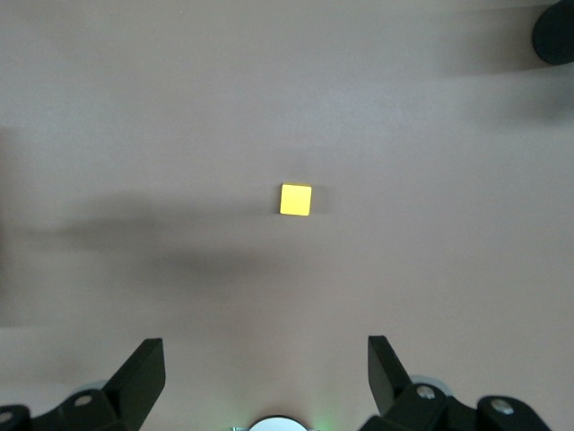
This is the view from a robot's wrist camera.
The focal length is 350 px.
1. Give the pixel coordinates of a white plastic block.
Not visible
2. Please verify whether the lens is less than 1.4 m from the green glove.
Not in the image
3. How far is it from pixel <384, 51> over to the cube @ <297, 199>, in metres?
0.290
